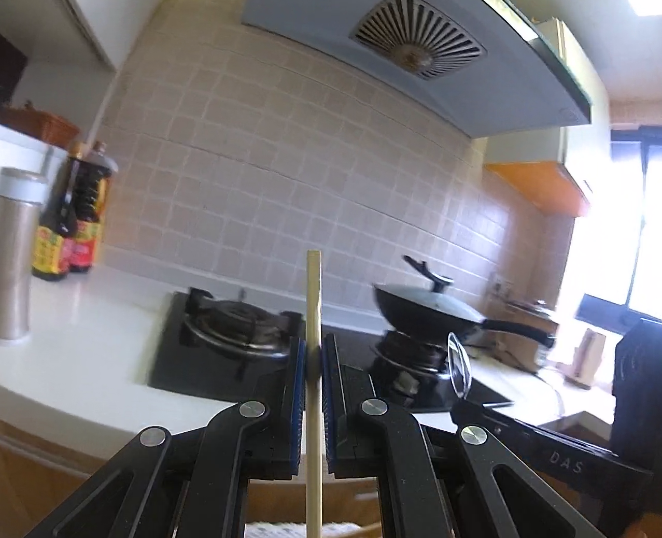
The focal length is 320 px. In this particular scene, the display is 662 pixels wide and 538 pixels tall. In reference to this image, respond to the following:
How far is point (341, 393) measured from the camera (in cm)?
8.9

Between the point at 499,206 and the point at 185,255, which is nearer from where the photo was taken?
the point at 185,255

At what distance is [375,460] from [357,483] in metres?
0.36

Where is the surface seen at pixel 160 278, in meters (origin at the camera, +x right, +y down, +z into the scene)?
(-0.428, 0.023, 0.720)

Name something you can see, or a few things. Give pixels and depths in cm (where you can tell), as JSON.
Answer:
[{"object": "pale wooden chopstick", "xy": [313, 423]}, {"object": "striped cloth", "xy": [284, 537], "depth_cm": 26.4}]

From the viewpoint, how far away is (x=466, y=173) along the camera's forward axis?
3.425 ft

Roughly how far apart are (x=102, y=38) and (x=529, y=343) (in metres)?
1.53

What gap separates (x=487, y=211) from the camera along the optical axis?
3.657 feet

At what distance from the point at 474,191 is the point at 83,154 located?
118.2 centimetres

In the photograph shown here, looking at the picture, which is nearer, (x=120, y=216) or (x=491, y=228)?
(x=120, y=216)

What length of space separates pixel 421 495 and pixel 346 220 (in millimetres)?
877

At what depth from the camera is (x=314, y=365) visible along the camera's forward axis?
0.12 meters

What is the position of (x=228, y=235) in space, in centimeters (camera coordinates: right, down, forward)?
(-26.3, -8.7, 79.1)

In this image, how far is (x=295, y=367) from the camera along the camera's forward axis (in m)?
0.10

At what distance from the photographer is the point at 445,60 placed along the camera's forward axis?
663 mm

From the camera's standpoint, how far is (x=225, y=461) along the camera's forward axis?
5.8 centimetres

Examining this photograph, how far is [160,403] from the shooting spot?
28.2cm
